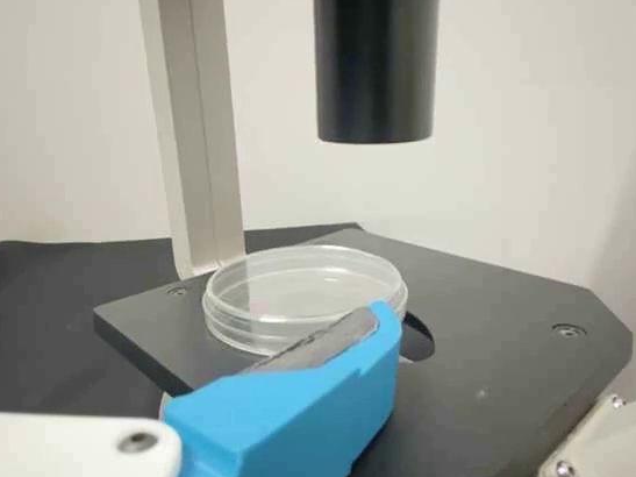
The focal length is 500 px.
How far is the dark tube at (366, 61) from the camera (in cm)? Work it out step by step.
Real size ≈ 4.3 cm
Opposite edges: (315, 61), (435, 61)
Size in pixels = 435 - 315 = 120 px
Distance from the camera = focal length * real size / size in pixels = 500 * 4.3 / 120 = 17.9 cm
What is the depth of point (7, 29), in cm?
80.0
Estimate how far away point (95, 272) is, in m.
0.755
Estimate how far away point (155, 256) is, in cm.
81.6
